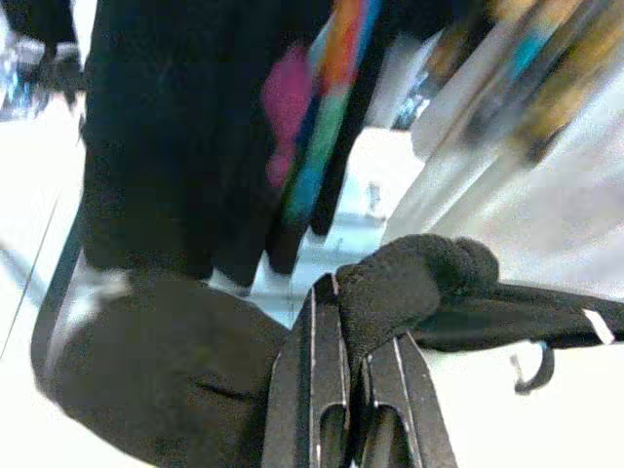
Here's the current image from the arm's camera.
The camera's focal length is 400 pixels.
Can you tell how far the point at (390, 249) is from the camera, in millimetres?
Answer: 95 millimetres
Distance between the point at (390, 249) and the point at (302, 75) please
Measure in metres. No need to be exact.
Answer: 0.28 metres
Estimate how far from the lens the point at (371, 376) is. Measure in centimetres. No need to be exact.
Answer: 7 centimetres
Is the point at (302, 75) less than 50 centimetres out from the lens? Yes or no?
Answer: Yes
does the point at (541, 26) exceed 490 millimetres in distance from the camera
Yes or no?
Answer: No
